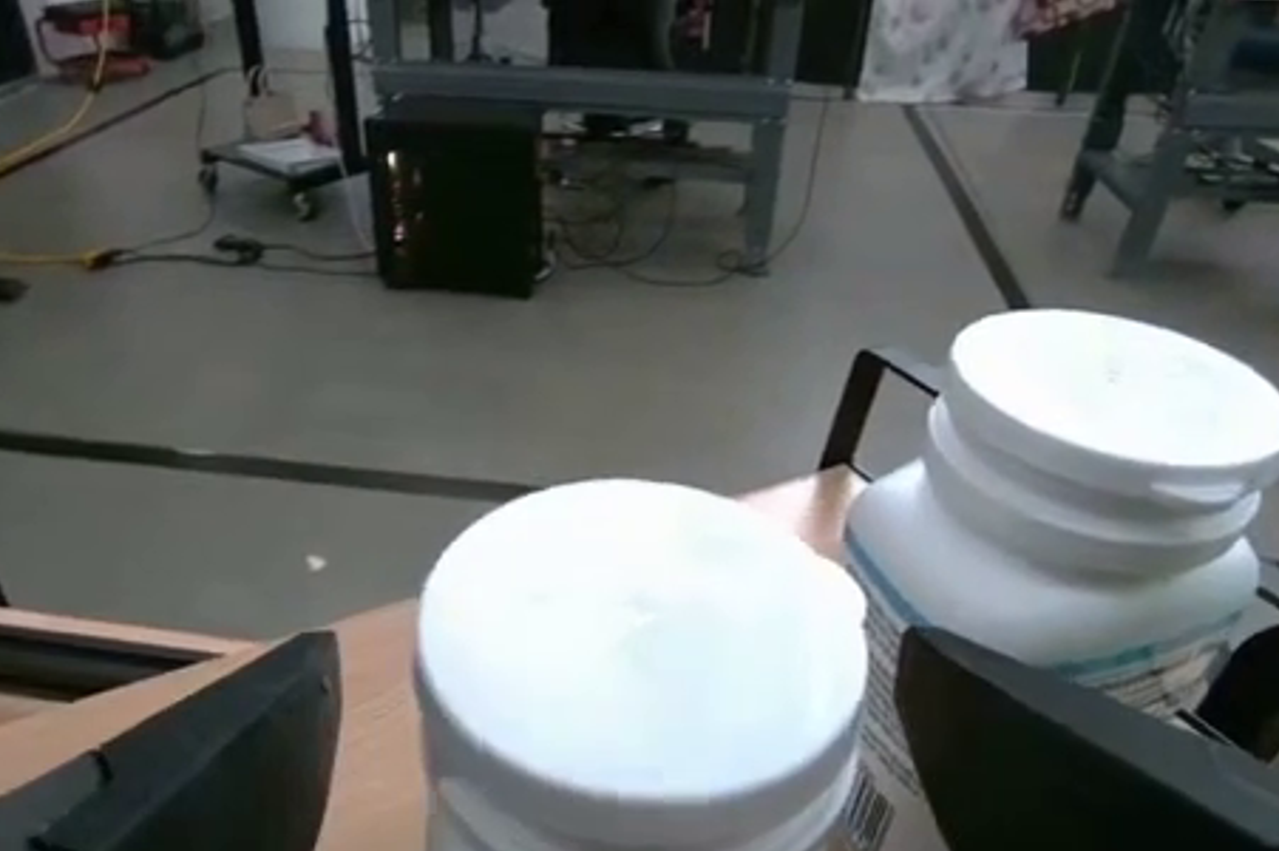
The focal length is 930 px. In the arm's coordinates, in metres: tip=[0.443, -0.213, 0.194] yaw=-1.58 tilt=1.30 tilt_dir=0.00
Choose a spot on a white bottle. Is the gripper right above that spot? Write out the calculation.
White bottle: pixel (633, 741)
Going straight down, the gripper lands at: (637, 667)
Offset right in the image ~ -0.003 m
Offset up in the image ~ -0.024 m
Image right, in the arm's axes = (cos(yaw), sin(yaw)) = (cos(-1.58), sin(-1.58)) = (-0.009, -1.000)
Image up, in the arm's axes = (-sin(yaw), cos(yaw)) = (1.000, -0.009)
Move = offset right * image right + offset up * image up = -0.003 * (-0.009, -1.000) + (-0.024) * (1.000, -0.009) = (-0.024, 0.003) m
Target = tip + move = (0.443, -0.213) + (-0.024, 0.003) = (0.419, -0.210) m
Distance to move = sqrt((-0.024)**2 + 0.003**2) = 0.024 m
Lined up (within 0.02 m)? 0.024 >= 0.02, so no
